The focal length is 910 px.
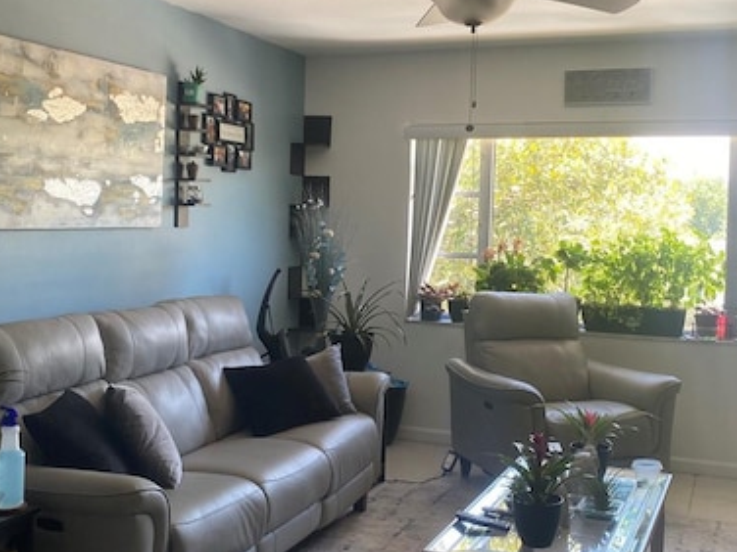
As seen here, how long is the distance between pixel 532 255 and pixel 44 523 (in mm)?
3692

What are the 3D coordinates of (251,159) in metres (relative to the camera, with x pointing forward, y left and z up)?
(5.45, 0.70, 0.70)

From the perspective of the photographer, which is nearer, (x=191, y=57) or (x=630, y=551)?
(x=630, y=551)

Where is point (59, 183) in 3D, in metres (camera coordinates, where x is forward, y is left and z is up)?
(3.87, 1.31, 0.40)

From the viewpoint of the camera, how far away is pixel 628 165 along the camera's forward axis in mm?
5489

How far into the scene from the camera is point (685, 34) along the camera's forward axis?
16.7 feet

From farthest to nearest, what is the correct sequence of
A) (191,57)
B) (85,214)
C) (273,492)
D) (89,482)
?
(191,57)
(85,214)
(273,492)
(89,482)

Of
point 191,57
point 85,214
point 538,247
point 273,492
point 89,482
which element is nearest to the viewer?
point 89,482

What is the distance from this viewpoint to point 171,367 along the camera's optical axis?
3.93 m

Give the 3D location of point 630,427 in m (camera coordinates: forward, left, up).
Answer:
(4.53, -1.29, -0.74)

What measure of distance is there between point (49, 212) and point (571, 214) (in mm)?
3189

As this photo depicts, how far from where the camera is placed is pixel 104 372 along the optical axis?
138 inches

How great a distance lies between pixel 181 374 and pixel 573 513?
173cm

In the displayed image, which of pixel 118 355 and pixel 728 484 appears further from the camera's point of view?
pixel 728 484

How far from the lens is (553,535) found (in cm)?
282

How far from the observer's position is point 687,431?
17.4 ft

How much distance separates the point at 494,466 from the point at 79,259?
7.49 ft

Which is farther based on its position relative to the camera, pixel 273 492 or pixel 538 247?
pixel 538 247

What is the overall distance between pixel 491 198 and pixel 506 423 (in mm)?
1781

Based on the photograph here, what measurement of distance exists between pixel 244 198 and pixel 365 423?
5.82ft

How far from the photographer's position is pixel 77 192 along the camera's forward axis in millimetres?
3977

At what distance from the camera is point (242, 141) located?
17.3 ft

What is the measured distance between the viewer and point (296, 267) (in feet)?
19.8
